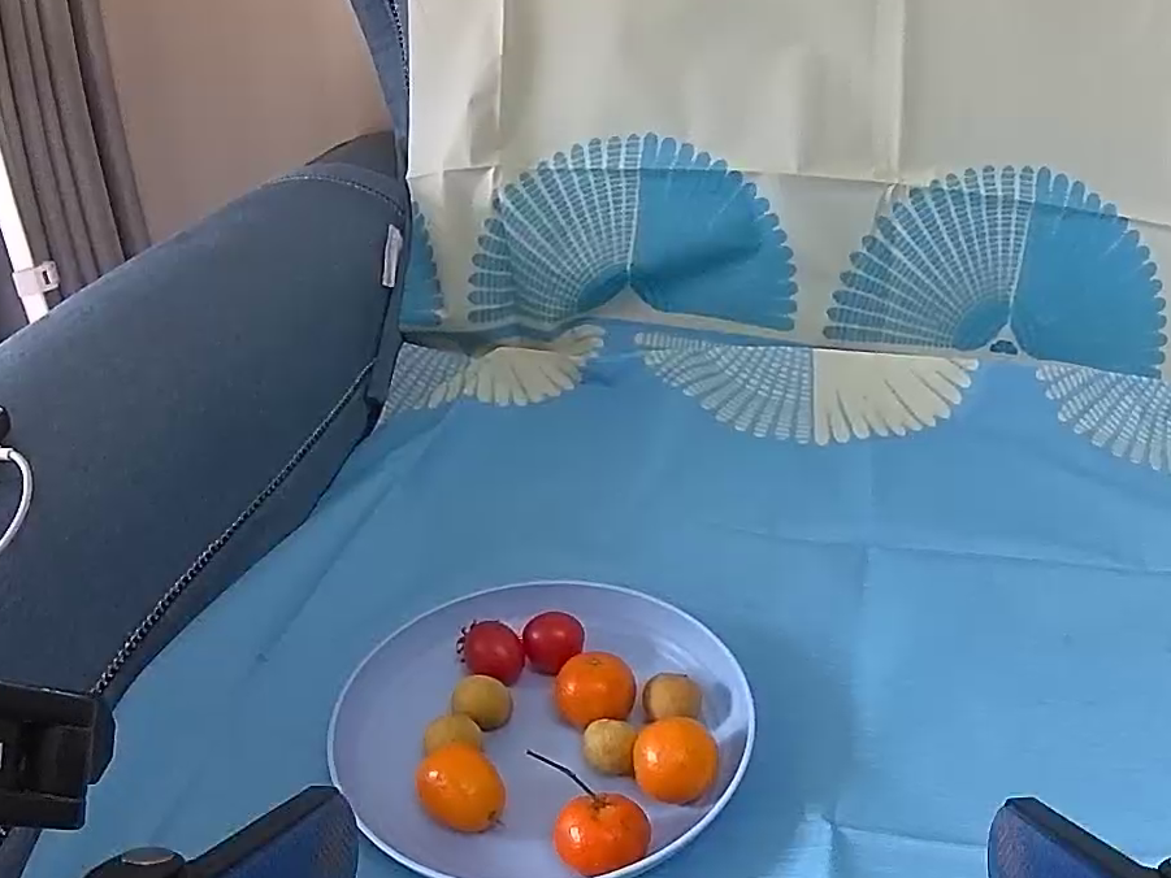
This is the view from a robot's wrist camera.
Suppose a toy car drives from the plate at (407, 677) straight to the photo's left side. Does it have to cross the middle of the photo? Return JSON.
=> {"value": "no"}
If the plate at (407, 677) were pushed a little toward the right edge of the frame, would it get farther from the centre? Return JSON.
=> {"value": "no"}
